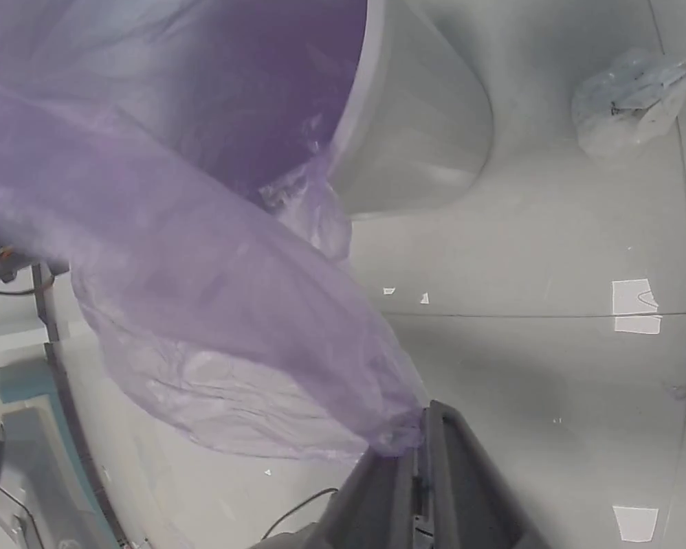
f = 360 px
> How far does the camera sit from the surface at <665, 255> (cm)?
The range from the camera to the surface at <665, 255> is 22.7 centimeters.
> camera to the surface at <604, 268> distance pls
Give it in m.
The camera sees the surface at <604, 268> at a depth of 0.267 meters.
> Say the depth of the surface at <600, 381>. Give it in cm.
The surface at <600, 381> sits 28.2 centimeters from the camera.
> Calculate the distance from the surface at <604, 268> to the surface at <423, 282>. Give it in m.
The estimated distance from the surface at <423, 282> to the surface at <604, 268> is 0.196 meters.
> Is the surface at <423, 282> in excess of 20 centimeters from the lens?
Yes.
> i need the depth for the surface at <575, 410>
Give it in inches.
The surface at <575, 410> is at a depth of 11.9 inches.
